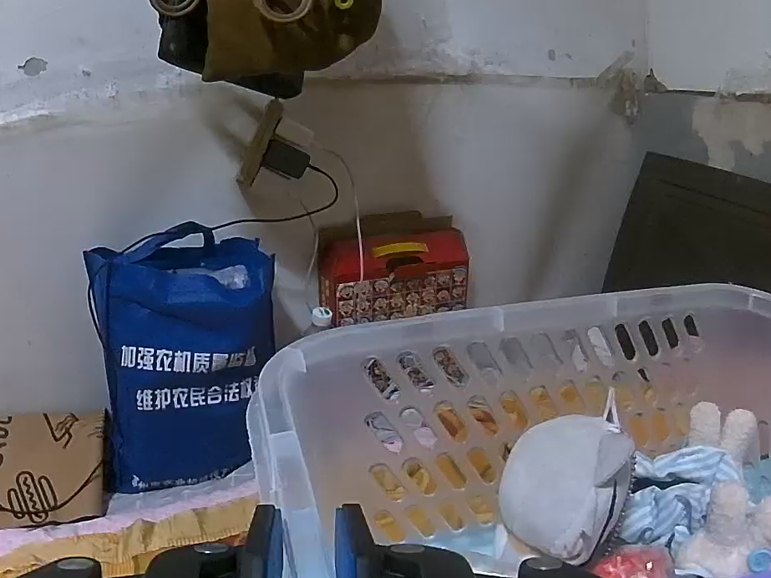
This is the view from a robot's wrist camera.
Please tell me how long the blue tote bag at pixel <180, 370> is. 37.9 cm.
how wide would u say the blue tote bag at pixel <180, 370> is 24.5 cm.
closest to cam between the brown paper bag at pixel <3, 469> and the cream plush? The cream plush.
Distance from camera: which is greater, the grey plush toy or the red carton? The red carton.
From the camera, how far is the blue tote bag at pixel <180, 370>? 83.8 cm.
